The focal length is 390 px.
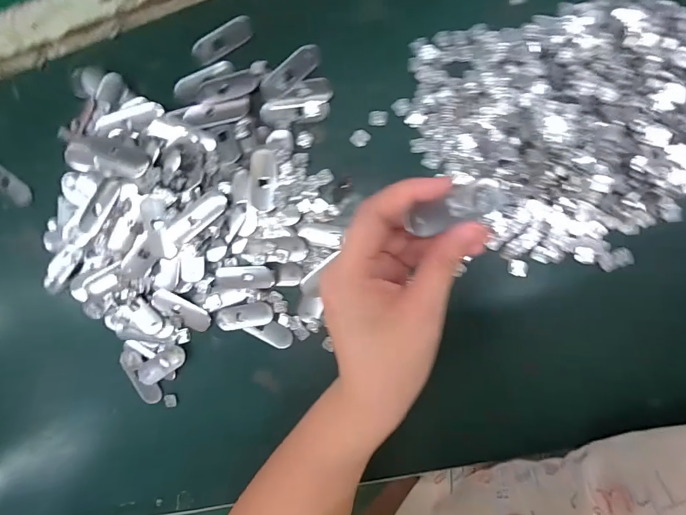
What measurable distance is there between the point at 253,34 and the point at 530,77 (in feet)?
0.667

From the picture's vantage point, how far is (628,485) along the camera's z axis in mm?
214

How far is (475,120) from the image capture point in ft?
0.862

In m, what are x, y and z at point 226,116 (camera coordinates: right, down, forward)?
(-0.089, -0.109, 0.301)

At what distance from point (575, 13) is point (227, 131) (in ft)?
0.847

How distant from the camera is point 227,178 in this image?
307 mm

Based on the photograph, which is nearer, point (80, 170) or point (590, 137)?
point (590, 137)

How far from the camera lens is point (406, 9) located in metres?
0.269

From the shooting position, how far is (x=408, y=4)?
10.57 inches

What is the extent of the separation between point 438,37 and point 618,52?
117 mm

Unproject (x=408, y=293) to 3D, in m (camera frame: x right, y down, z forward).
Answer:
(0.033, 0.018, 0.191)

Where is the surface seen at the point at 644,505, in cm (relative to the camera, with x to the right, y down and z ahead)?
(16.2, 13.3, 20.2)

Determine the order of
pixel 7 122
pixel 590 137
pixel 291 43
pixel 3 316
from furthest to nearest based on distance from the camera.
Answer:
pixel 3 316 → pixel 7 122 → pixel 291 43 → pixel 590 137

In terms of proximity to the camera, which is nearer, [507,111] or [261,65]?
[507,111]

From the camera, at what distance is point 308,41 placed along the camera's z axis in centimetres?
27.9

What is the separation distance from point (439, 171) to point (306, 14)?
5.88 inches

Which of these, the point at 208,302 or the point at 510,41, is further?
the point at 208,302

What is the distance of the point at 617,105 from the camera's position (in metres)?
0.235

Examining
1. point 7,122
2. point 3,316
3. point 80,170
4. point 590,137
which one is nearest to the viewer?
point 590,137

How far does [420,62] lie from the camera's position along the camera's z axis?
266mm

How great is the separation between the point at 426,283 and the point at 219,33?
0.250 m

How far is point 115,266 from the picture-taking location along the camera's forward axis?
322 mm

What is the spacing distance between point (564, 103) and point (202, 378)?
1.157ft
